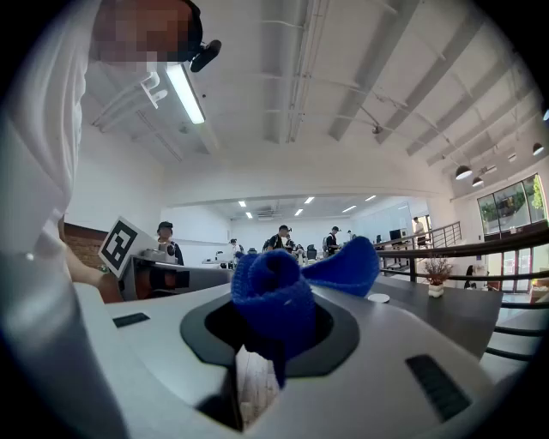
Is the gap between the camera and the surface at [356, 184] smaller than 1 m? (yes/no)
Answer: No
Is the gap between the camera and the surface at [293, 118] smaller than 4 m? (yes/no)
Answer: Yes
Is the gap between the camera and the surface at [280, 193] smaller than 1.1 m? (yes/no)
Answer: No
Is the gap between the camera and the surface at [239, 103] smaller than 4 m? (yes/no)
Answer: Yes
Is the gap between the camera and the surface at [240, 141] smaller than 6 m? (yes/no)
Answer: Yes
